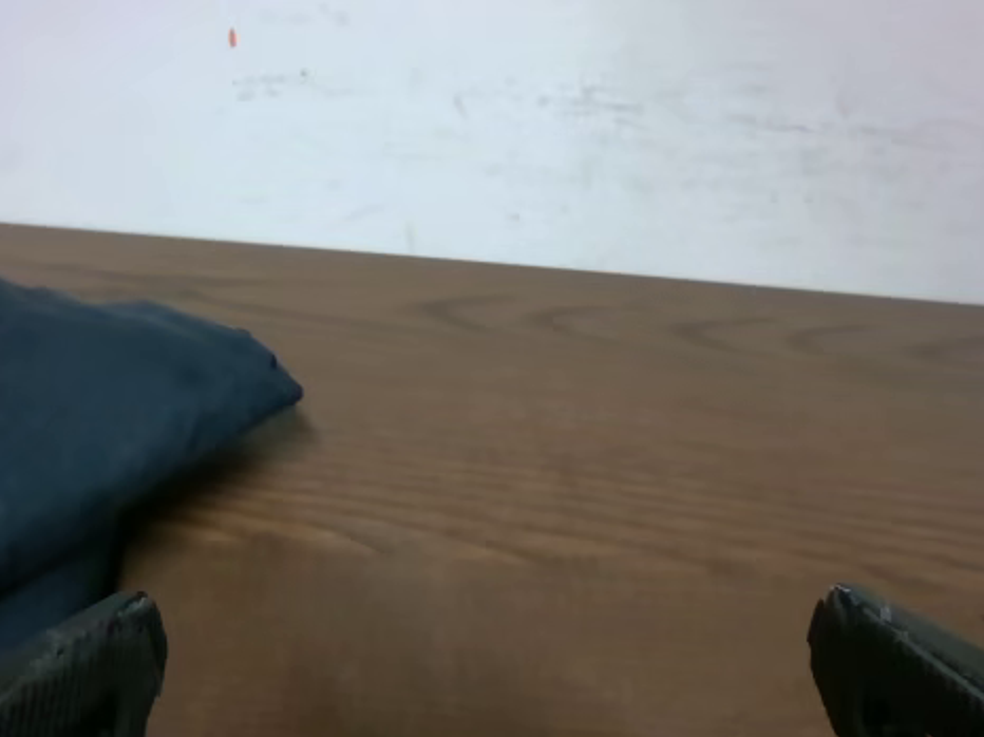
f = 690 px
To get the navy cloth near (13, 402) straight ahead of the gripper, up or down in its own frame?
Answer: down
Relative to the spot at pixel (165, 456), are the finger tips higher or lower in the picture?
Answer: lower
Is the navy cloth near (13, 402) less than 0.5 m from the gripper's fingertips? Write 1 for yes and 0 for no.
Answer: 1
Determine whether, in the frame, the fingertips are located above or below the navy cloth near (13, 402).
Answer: below
